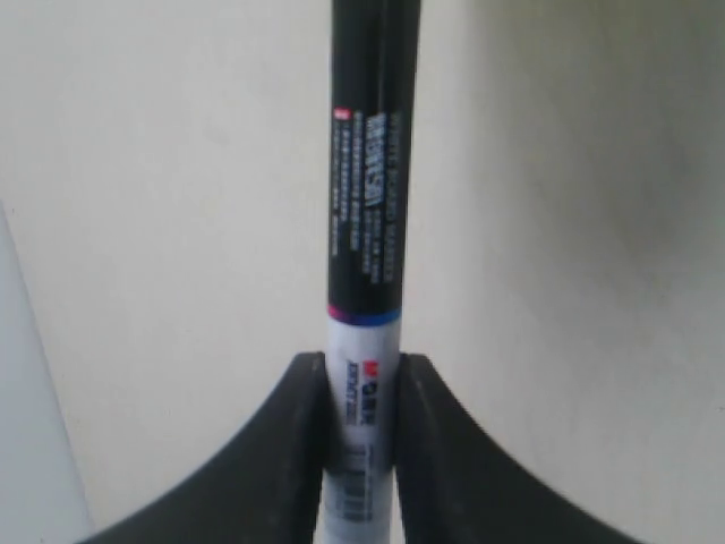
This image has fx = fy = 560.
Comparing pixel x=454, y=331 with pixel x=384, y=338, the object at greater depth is pixel x=454, y=331.
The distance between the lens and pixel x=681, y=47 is 4.9 inches.
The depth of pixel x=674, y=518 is 6.1 inches.
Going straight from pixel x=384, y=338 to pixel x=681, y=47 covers 3.7 inches.
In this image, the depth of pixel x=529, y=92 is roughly 5.7 inches.
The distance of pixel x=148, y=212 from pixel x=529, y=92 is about 7.3 inches.
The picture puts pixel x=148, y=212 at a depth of 10.3 inches.
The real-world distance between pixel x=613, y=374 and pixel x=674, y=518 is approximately 1.7 inches.
